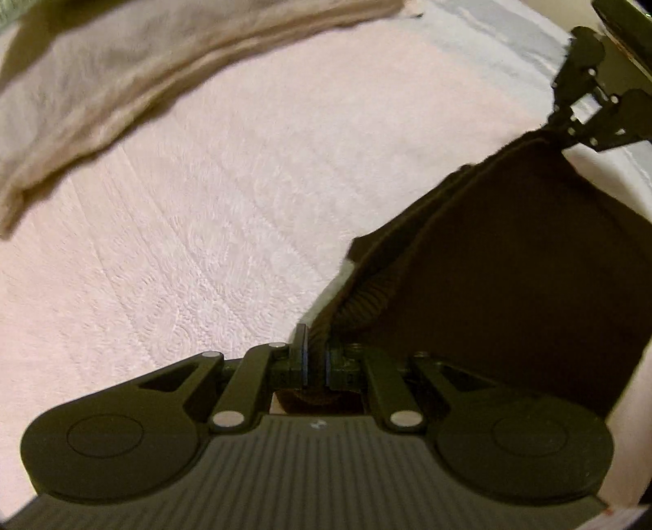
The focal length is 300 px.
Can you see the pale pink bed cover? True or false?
true
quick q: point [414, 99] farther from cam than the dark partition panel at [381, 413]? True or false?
not in this picture
